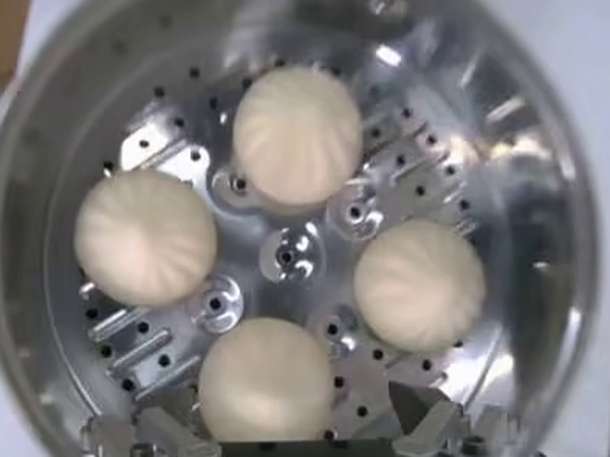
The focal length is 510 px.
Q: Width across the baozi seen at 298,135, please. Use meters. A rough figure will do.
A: I'd put it at 0.07 meters.
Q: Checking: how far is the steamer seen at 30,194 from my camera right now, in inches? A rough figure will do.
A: It's about 10 inches away.
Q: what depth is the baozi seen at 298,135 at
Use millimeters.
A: Somewhere near 268 millimeters.
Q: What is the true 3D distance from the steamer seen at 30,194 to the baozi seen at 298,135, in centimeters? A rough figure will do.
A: I'd say 14 centimeters.
